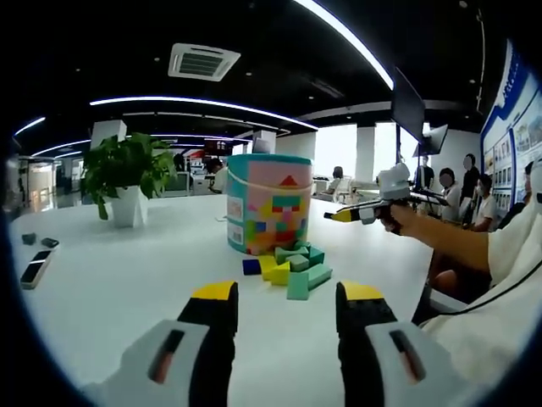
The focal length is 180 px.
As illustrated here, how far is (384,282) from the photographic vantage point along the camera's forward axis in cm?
25.7

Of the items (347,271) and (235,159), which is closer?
(347,271)

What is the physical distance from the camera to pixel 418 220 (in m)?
0.289

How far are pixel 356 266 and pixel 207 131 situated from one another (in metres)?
6.883

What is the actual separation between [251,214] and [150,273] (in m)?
0.226

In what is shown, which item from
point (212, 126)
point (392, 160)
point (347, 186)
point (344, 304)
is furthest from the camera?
point (212, 126)

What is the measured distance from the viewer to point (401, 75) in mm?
668

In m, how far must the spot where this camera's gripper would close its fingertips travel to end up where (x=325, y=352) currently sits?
0.112

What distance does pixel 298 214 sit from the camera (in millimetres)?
360

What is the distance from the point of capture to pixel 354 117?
4.637 m

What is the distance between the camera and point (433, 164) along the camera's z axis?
10.389 ft

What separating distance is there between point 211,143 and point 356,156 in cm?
394.2

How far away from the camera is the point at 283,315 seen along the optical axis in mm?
195

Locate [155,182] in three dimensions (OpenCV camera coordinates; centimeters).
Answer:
(-37.3, -6.8, 42.0)

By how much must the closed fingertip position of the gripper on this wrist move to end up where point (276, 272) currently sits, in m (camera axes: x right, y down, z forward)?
(-0.008, 0.050, 0.131)

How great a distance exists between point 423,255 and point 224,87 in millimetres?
4207

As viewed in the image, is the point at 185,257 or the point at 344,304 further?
the point at 185,257

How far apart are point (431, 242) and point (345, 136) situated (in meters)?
5.477

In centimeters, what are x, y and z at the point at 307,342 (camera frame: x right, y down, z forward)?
(2.7, 14.8, 15.0)

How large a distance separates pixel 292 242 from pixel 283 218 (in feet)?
0.196

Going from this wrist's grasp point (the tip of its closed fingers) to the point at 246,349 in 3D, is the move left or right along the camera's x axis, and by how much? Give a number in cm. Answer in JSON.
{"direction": "left", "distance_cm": 3.6}

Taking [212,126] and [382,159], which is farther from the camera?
[212,126]

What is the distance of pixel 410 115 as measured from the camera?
0.816 meters

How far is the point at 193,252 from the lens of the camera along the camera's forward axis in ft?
1.107

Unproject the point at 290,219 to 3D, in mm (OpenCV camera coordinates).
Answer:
(13, 26, 350)

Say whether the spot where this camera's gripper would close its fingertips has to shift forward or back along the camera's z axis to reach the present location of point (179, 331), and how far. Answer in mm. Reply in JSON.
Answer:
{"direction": "back", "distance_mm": 73}

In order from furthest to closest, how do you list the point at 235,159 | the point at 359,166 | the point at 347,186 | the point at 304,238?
the point at 359,166, the point at 347,186, the point at 304,238, the point at 235,159
